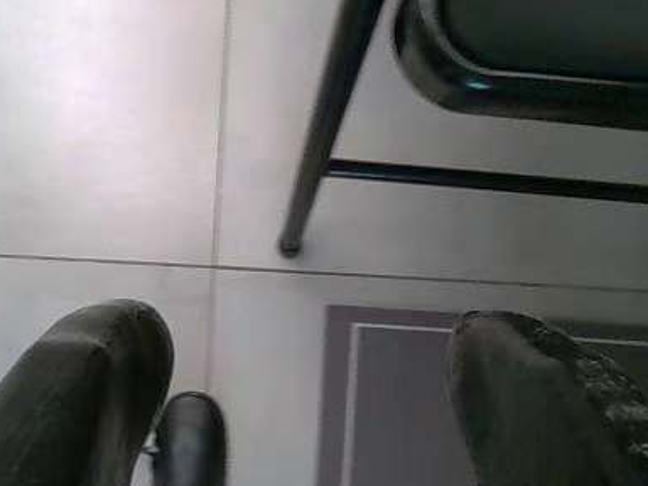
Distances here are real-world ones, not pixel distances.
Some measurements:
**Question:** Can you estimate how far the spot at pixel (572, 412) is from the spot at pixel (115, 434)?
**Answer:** 2 in

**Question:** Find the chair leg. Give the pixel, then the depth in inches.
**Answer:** (334, 91), 15 in

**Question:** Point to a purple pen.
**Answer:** I can't see the purple pen here.

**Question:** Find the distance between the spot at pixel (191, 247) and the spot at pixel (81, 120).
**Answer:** 6 in

